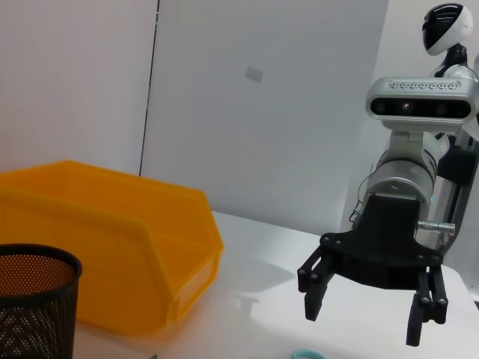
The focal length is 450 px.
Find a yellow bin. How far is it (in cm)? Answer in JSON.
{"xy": [142, 235], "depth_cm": 38.9}
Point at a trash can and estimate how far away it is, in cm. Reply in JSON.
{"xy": [39, 274], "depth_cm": 35.1}
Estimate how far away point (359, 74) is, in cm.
78.4
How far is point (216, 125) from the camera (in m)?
0.854
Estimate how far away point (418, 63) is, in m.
2.400
